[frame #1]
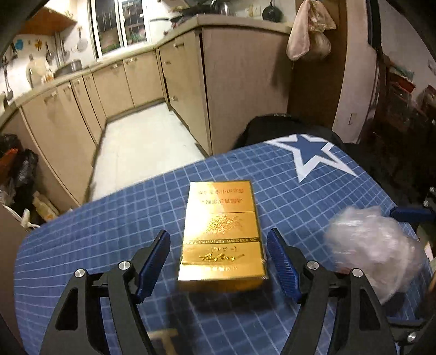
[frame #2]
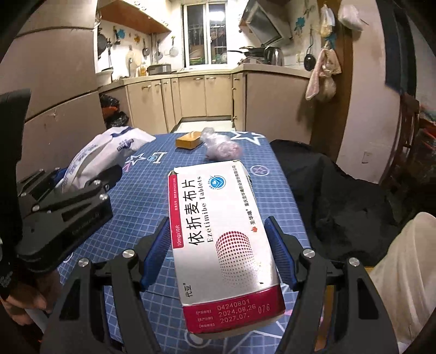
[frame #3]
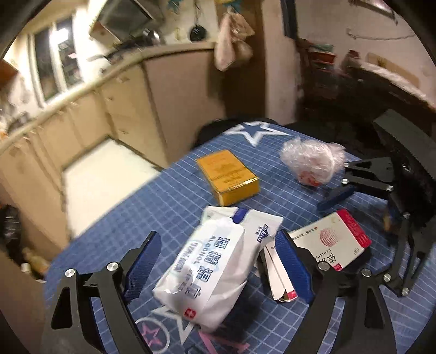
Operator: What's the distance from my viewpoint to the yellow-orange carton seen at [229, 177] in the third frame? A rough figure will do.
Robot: ~21 cm.
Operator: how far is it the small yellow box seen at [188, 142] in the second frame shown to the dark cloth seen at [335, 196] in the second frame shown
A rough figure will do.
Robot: ~76 cm.
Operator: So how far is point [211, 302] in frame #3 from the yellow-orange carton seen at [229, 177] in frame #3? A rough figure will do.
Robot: ~15 cm.
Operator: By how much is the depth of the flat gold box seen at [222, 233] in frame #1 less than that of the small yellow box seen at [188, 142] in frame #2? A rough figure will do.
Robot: 33 cm.
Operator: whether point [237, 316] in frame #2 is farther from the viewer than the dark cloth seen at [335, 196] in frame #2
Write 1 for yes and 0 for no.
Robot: 0
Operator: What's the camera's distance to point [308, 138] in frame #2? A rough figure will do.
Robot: ~109 cm.
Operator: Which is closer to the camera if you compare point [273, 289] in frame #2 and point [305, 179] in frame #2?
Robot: Point [273, 289] in frame #2.
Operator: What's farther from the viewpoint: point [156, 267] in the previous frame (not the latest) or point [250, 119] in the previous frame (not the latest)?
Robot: Point [250, 119] in the previous frame (not the latest).
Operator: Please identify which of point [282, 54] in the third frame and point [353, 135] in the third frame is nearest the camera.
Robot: Point [282, 54] in the third frame.
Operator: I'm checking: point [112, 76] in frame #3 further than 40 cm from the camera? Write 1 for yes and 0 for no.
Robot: 1
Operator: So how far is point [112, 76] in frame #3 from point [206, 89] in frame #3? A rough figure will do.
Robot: ~67 cm.
